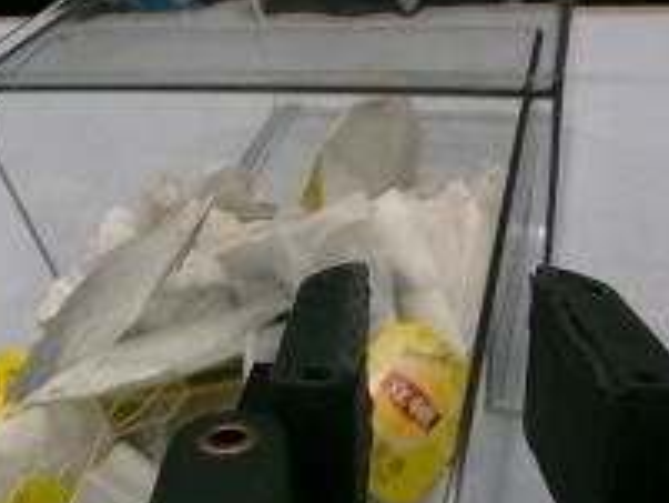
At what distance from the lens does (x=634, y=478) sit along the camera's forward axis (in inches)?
2.70

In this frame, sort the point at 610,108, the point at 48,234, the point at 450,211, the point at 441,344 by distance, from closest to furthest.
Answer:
the point at 441,344 < the point at 450,211 < the point at 48,234 < the point at 610,108

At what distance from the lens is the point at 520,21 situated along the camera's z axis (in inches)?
12.87

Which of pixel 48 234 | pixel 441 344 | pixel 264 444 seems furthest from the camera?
pixel 48 234

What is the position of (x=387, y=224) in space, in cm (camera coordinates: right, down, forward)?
(1.3, -0.6, 17.0)

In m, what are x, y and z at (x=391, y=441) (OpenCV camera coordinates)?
(0.012, 0.039, 0.145)

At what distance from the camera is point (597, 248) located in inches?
10.87

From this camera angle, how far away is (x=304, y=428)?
2.87 inches

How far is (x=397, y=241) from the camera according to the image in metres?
0.169

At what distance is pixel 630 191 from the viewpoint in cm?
30.0

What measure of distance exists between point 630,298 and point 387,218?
12.6 cm

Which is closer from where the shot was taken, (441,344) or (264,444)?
(264,444)

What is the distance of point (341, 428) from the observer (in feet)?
0.239

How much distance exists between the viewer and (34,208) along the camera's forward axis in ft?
0.729

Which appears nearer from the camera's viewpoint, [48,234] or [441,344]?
[441,344]

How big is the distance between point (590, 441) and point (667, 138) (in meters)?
0.295

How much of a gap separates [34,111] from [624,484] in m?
0.193

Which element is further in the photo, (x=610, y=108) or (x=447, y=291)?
(x=610, y=108)

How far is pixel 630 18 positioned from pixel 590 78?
83 mm

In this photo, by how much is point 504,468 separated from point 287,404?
151 mm

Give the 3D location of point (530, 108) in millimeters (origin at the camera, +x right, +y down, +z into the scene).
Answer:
(41, -30, 151)

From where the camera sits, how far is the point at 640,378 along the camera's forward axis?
7.0 cm

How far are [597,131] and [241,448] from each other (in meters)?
0.313
